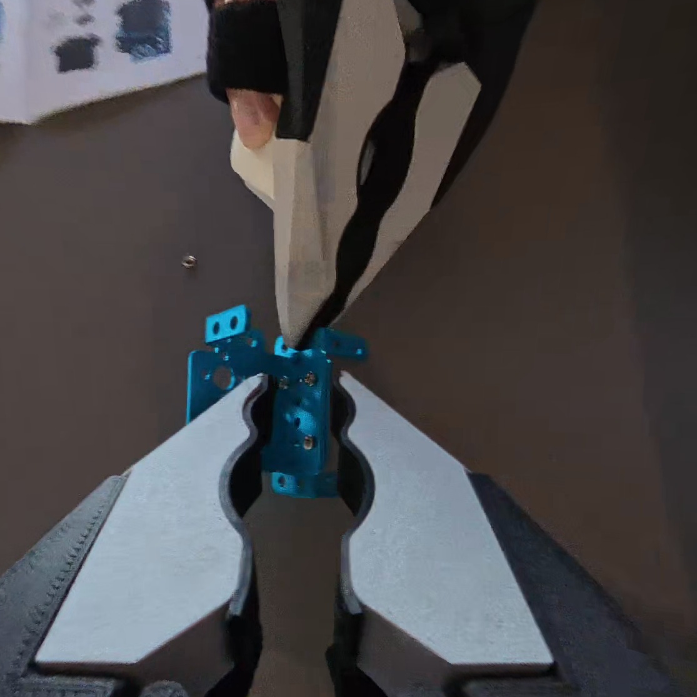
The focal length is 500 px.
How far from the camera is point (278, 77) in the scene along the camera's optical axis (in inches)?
6.13

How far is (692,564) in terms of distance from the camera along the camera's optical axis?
17.6 centimetres

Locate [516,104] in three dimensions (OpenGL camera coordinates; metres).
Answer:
(0.072, 0.104, -0.249)

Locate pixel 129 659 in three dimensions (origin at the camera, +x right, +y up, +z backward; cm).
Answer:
(-2.8, -4.0, -5.7)

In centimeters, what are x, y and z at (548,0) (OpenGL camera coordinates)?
(8.8, 15.4, -26.5)

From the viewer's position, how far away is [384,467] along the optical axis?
9.5cm

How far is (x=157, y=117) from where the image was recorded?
10.78 inches

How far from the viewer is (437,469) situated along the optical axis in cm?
9.6

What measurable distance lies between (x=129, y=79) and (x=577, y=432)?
0.281m

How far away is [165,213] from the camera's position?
0.832 feet

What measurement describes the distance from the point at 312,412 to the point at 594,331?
0.119m

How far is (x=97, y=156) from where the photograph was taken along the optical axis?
271 millimetres

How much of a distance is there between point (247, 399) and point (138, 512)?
42mm

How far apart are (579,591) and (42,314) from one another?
0.258m

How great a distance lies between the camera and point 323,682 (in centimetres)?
17.3

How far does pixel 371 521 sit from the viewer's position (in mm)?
82

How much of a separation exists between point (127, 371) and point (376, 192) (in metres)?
0.136
